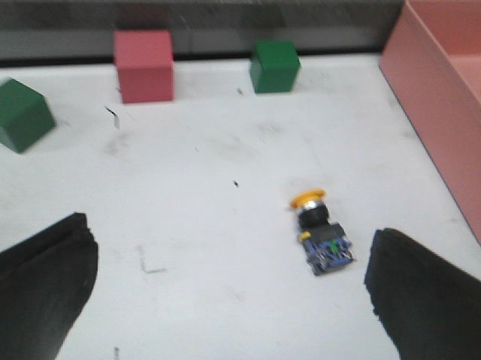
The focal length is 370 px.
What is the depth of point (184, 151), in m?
0.402
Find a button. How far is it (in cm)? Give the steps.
Pixel: (322, 233)
Opposite edges: (303, 192), (336, 269)
Apparent size = √((336 − 303)² + (269 − 192)²) = 84 px
True size ≈ 7.6 cm
Distance from the camera = focal length × true size / apparent size = 370 × 7.6 / 84 = 33.5 cm
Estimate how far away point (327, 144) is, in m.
0.433
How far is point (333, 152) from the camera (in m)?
0.428
